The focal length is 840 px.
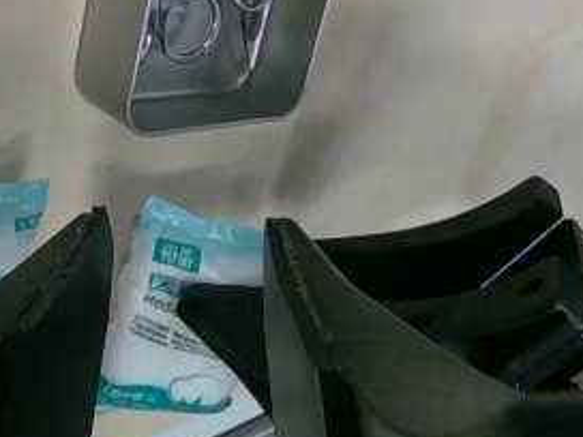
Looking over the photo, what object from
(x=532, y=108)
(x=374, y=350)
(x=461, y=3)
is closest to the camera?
(x=374, y=350)

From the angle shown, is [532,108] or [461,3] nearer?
[461,3]

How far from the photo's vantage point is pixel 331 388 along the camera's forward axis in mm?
78

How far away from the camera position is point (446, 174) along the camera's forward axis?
0.516 metres

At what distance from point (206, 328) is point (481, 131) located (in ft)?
0.978

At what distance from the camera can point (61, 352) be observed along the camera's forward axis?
4.18 inches

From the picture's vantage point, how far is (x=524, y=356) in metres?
0.242

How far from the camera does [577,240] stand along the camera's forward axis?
0.266 m

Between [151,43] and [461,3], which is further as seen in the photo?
[461,3]

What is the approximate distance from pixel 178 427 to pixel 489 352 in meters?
0.220

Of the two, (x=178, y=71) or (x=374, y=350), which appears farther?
(x=178, y=71)

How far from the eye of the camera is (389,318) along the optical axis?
102 mm

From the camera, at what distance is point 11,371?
82 mm

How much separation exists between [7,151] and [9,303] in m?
0.177

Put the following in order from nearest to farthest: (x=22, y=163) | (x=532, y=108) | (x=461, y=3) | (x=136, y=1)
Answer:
1. (x=136, y=1)
2. (x=22, y=163)
3. (x=461, y=3)
4. (x=532, y=108)

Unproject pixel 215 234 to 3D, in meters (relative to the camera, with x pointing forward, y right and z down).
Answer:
(0.275, -0.025, 0.005)

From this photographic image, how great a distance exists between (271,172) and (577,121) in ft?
1.139

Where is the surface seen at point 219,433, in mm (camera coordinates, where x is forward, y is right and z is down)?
(461, -39, 114)

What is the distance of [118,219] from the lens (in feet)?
1.044

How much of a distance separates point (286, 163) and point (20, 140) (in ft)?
0.478

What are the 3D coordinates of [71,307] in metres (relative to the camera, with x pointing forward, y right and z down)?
(0.111, -0.029, 0.012)

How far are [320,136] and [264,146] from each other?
0.039 metres

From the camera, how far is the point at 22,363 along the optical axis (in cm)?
8.6
